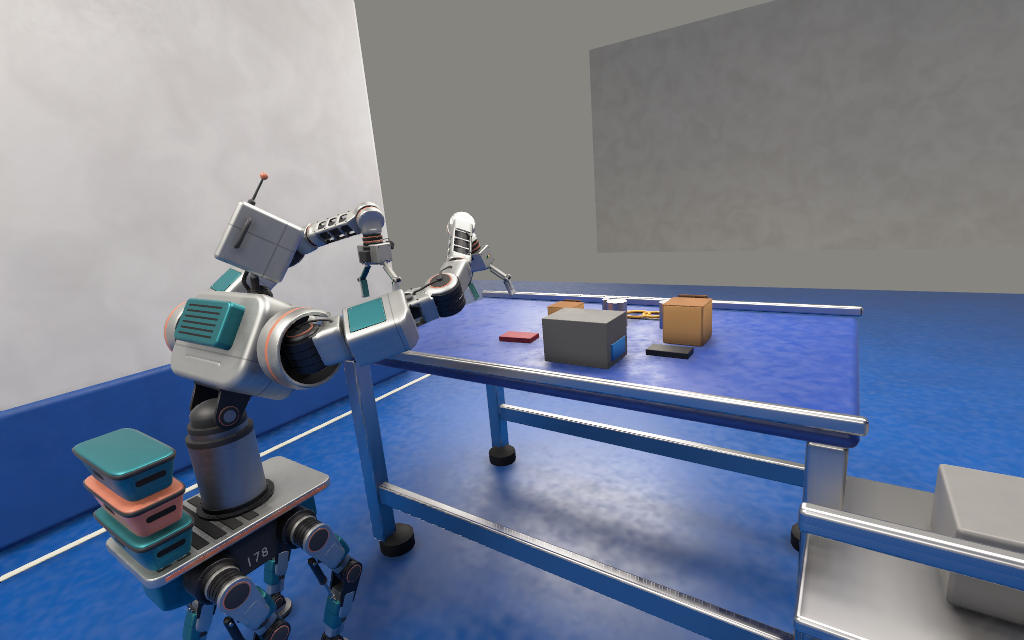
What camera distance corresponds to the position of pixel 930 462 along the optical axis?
2.219 meters

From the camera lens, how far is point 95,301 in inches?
92.58

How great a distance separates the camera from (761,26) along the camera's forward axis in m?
8.369

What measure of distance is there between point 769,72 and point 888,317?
19.611 feet

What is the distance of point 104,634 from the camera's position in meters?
1.658

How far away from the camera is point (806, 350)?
4.368ft

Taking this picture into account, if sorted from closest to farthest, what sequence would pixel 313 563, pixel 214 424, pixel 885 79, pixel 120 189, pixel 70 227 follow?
pixel 214 424 → pixel 313 563 → pixel 70 227 → pixel 120 189 → pixel 885 79

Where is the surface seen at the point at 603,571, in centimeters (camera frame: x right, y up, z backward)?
(25.3, -69.6, -134.8)

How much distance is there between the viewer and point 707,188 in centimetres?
947.3

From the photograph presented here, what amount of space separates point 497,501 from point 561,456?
479 millimetres

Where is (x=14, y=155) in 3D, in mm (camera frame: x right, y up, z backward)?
(-2138, 707, -2093)

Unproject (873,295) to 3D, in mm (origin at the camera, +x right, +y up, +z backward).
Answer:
(3891, 264, -5242)

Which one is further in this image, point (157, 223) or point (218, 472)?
point (157, 223)

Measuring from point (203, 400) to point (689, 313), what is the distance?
4.586 feet

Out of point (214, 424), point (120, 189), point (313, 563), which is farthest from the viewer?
point (120, 189)

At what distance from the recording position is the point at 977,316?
423.6cm

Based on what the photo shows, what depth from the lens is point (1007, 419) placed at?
252.7 centimetres

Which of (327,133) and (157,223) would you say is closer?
(157,223)

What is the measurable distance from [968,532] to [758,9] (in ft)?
33.115

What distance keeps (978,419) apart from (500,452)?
2.508 m

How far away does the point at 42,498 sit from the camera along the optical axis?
2.226 meters

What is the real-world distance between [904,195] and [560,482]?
8.699 meters

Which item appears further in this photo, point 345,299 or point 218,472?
point 345,299
